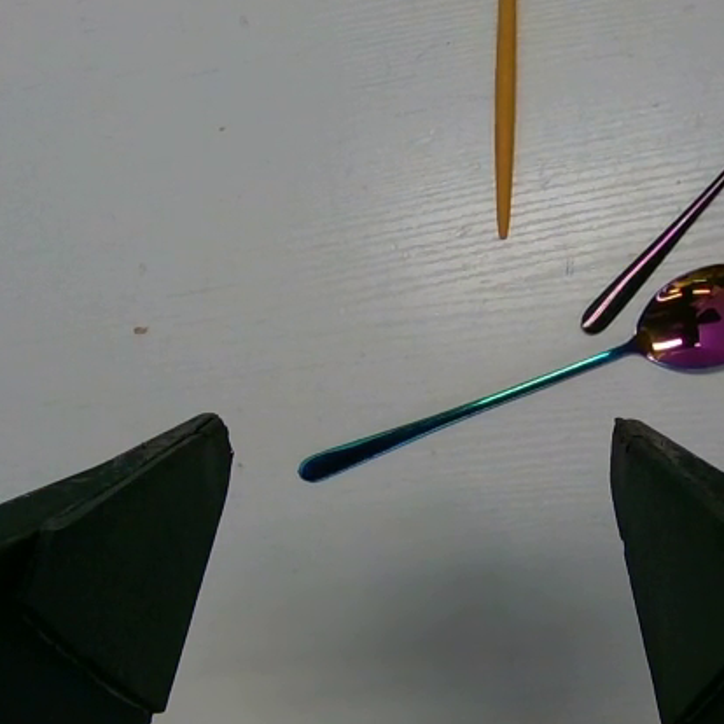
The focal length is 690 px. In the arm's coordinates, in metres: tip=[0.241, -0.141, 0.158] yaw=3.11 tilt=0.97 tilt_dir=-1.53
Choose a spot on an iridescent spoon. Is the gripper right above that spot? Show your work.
Iridescent spoon: pixel (712, 317)
Where the gripper would land: (468, 420)
Offset right in the image ≈ 0.097 m
Offset up in the image ≈ 0.040 m
Image right, in the arm's axes = (cos(yaw), sin(yaw)) = (cos(3.11), sin(3.11)) = (-1.000, 0.032)
Image up, in the arm's axes = (-sin(yaw), cos(yaw)) = (-0.032, -1.000)
Move = offset right * image right + offset up * image up = 0.097 * (-1.000, 0.032) + 0.040 * (-0.032, -1.000) = (-0.098, -0.037) m
Goal = tip + move = (0.241, -0.141) + (-0.098, -0.037) = (0.143, -0.178) m
Distance to move = sqrt((-0.098)^2 + (-0.037)^2) = 0.105 m
Lined up (within 0.02 m)? 0.105 >= 0.02, so no
